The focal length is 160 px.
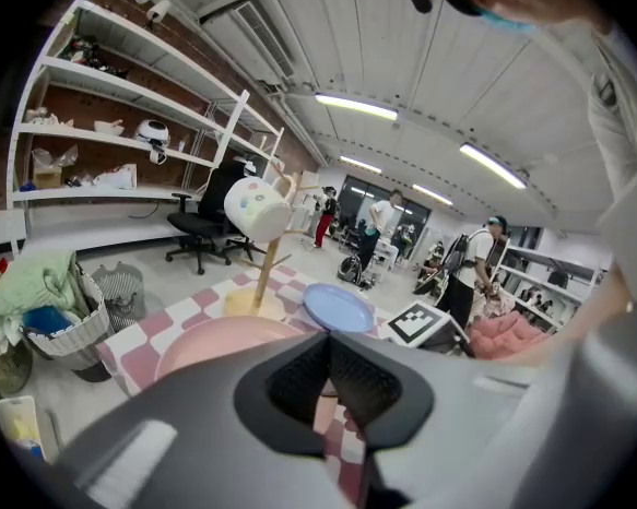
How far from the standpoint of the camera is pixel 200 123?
4.284 feet

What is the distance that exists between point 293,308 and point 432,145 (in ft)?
11.800

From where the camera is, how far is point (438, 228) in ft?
14.986

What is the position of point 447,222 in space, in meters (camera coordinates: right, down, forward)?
(4.172, -1.048, 4.458)

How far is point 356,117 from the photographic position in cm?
256.8

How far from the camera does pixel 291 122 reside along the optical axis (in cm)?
296.8

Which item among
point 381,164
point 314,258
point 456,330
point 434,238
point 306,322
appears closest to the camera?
point 456,330

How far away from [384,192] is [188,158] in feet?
16.373

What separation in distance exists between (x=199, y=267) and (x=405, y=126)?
3604 mm

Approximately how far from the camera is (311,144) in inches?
154.24

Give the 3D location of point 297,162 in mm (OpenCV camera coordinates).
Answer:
(-613, -2686, 4402)

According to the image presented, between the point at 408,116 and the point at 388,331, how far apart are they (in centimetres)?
293.9

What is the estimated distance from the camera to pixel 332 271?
2840mm

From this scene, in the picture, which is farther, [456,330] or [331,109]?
[331,109]

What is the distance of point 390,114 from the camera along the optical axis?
1.664m

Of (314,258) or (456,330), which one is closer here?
(456,330)

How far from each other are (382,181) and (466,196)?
2471mm

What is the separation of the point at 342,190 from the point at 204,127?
4313 millimetres

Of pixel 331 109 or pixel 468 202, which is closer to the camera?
pixel 331 109

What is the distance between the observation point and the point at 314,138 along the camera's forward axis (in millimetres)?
4014

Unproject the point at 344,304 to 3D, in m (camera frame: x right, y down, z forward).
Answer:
(0.095, 0.182, 0.582)

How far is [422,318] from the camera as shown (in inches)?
6.51

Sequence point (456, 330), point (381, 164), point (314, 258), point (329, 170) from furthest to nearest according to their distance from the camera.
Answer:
point (329, 170)
point (381, 164)
point (314, 258)
point (456, 330)
